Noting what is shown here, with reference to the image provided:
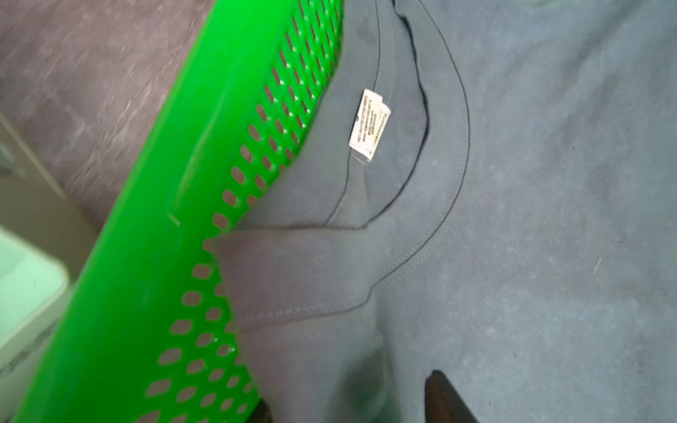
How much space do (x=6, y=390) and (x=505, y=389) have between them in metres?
0.223

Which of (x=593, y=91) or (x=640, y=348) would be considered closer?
(x=640, y=348)

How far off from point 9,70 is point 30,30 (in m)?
0.034

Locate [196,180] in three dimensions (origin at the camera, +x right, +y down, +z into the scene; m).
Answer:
(-0.044, -0.009, 0.097)

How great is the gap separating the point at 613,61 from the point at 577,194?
0.253ft

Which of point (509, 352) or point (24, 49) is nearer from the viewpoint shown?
point (509, 352)

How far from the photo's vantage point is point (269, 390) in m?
0.083

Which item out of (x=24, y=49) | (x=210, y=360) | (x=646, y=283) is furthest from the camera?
(x=24, y=49)

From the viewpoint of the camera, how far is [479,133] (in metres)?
0.157

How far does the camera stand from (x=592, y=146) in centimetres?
15.0

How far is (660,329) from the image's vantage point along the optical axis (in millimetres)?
124

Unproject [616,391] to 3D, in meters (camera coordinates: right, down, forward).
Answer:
(0.120, 0.073, 0.119)

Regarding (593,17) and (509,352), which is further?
(593,17)

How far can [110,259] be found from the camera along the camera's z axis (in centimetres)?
7.5

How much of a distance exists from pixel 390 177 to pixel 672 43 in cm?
17.7

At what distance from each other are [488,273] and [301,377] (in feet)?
0.318

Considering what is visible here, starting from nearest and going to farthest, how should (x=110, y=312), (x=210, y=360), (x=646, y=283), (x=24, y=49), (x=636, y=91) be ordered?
1. (x=110, y=312)
2. (x=210, y=360)
3. (x=646, y=283)
4. (x=636, y=91)
5. (x=24, y=49)

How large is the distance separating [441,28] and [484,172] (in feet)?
0.276

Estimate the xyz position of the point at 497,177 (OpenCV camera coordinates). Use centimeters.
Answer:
(8.3, -1.6, 15.0)

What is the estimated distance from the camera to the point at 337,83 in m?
0.158

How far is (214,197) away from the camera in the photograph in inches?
4.15

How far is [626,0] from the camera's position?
0.528 ft

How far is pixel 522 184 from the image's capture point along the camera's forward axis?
0.484 feet
